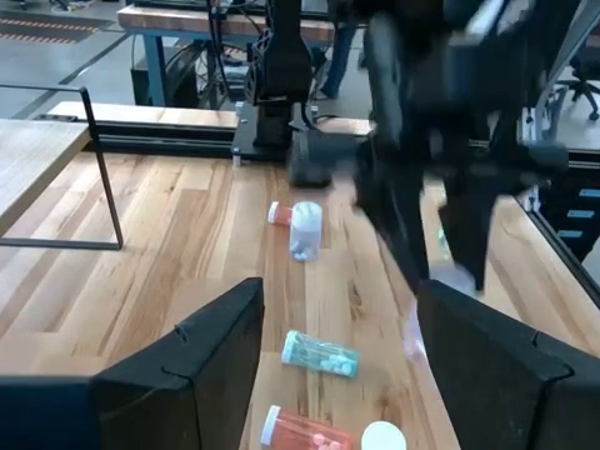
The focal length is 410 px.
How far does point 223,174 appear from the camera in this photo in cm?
58.3

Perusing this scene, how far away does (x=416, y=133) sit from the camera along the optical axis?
0.231 meters

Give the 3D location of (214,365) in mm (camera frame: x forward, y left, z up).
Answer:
(64, 13, -22)

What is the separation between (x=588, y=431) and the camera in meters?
0.051

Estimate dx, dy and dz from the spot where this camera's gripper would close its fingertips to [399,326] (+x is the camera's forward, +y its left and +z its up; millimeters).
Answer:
(275, -82, -77)

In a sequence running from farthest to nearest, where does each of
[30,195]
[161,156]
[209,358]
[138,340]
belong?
[161,156], [138,340], [30,195], [209,358]

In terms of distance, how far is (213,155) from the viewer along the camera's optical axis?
61.4cm

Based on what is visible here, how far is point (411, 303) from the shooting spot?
408 millimetres

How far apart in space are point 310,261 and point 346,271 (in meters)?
0.042

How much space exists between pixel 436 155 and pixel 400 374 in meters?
0.201

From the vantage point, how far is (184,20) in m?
1.378

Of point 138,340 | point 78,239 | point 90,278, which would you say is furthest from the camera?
point 78,239

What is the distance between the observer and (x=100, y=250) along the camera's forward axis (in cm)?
44.2

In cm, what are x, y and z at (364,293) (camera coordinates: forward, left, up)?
(41.6, -6.7, -7.0)

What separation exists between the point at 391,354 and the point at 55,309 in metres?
0.310

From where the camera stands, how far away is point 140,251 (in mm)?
444

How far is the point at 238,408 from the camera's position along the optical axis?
0.263ft

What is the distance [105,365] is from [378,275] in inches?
10.72

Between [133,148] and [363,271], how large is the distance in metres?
0.396

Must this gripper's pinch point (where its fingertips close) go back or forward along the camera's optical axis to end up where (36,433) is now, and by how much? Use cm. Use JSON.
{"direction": "back", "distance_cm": 7.4}

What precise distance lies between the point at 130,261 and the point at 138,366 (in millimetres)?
401

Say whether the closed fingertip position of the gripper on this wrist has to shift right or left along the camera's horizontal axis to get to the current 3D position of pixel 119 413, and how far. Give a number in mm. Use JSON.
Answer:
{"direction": "left", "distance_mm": 30}

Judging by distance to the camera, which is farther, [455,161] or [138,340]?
[138,340]

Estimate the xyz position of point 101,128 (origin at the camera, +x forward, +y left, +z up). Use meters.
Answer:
(0.634, 0.306, 0.150)

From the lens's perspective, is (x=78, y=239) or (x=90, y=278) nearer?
(x=90, y=278)

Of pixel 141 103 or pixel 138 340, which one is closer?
pixel 138 340

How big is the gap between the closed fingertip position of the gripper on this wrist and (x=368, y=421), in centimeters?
24.4
